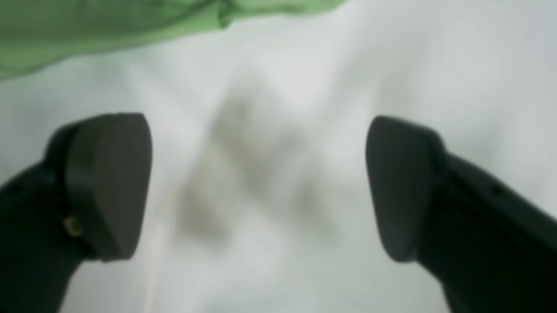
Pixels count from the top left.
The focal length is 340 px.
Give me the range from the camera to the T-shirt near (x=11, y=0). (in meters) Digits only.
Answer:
0.232
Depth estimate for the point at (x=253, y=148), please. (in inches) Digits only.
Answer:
7.5
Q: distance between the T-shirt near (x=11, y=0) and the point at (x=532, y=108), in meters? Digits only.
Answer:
0.339
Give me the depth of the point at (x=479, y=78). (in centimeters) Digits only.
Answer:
19.7
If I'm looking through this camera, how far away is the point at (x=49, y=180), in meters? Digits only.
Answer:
0.065
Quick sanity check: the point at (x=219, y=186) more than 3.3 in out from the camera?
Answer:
yes
